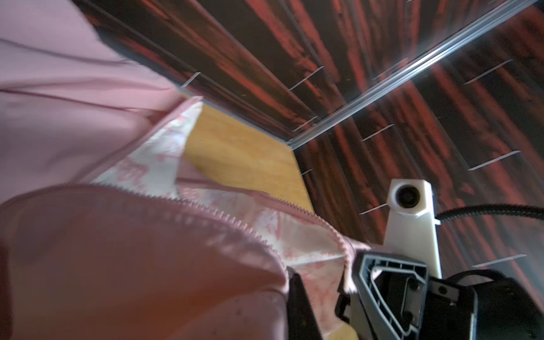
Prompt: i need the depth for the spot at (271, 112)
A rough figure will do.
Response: Approximately 68 centimetres.

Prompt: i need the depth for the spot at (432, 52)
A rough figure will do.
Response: Approximately 64 centimetres.

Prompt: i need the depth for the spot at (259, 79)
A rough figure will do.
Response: Approximately 54 centimetres.

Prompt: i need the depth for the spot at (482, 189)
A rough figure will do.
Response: Approximately 55 centimetres.

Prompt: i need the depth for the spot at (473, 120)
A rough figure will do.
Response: Approximately 58 centimetres.

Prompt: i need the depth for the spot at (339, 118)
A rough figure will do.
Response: Approximately 81 centimetres.

